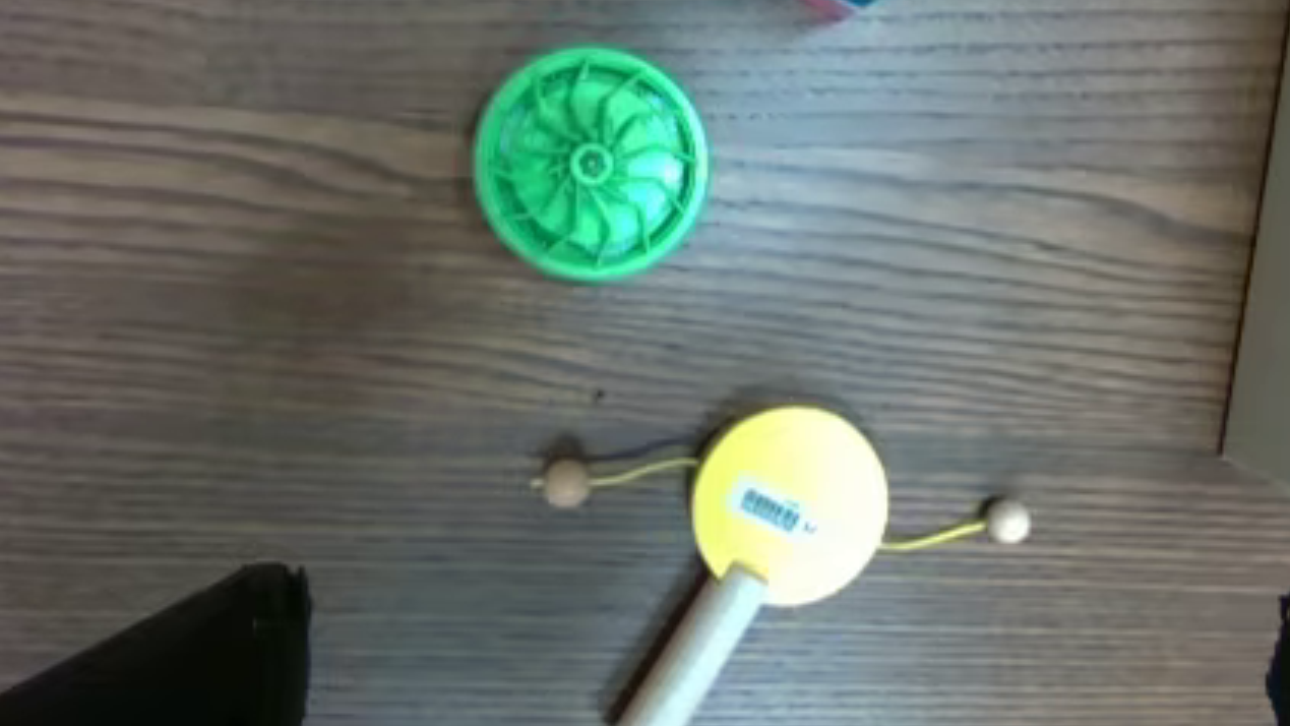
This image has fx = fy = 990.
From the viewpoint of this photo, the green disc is 216 mm away.
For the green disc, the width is 52 mm.
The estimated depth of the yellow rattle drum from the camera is 247 mm.
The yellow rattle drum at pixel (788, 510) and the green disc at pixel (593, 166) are 98 mm apart.
